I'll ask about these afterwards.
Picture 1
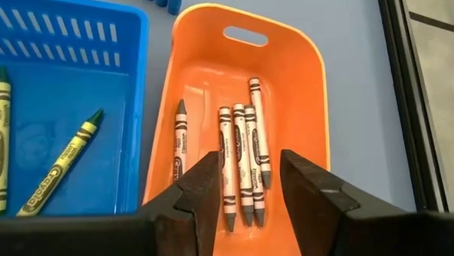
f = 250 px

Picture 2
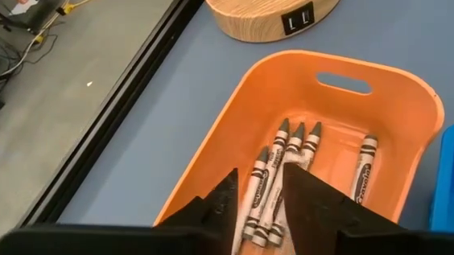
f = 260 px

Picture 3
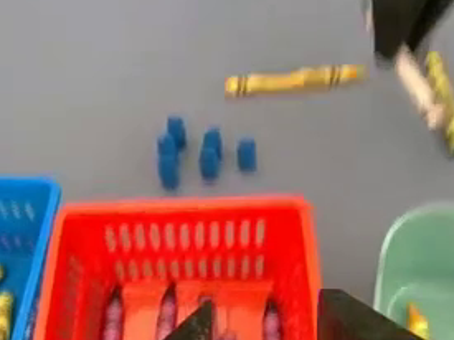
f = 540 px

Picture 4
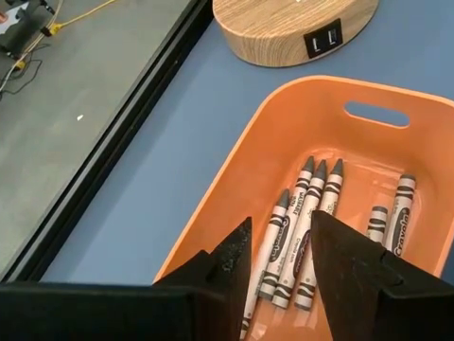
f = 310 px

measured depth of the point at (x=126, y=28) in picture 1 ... 15.1 cm
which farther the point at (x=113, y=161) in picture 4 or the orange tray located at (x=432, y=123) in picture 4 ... the point at (x=113, y=161) in picture 4
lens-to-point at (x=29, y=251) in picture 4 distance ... 25.0 cm
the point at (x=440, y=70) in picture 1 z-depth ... 175.8 cm
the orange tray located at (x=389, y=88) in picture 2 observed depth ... 13.8 cm
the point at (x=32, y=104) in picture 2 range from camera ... 198.8 cm
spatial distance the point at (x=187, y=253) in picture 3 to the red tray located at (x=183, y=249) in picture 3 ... 0.3 cm
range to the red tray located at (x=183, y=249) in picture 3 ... 25.3 cm
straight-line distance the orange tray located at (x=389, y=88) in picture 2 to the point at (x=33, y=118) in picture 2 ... 230.7 cm
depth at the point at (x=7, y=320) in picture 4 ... 3.8 cm
